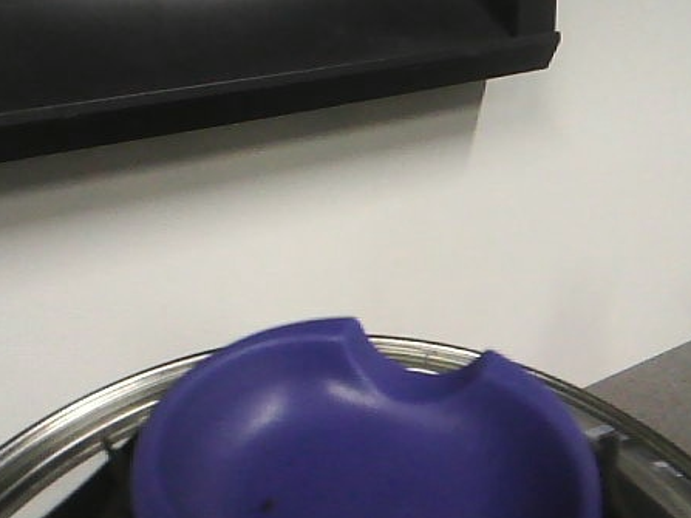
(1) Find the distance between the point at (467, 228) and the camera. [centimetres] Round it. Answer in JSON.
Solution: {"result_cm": 59}
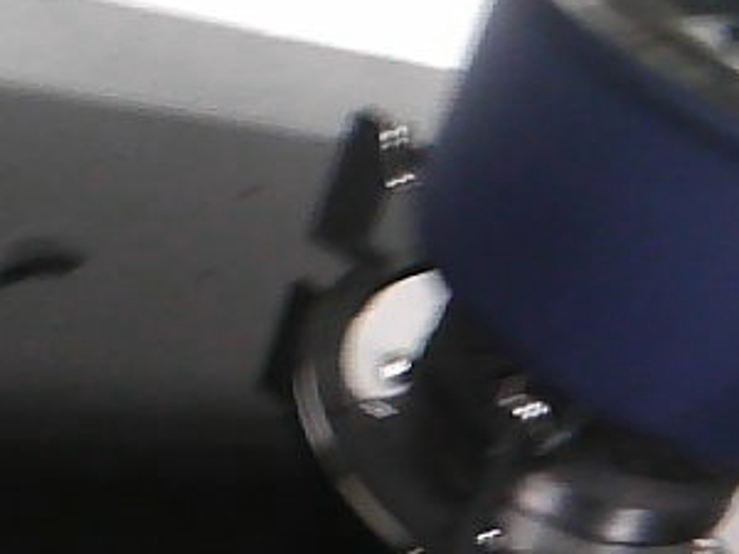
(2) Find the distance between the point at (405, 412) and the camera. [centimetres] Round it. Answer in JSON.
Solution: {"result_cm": 35}
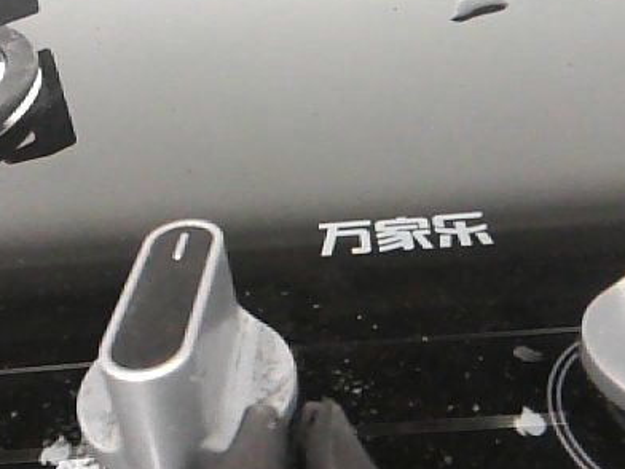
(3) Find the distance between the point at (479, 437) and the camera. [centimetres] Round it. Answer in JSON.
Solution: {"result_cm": 16}
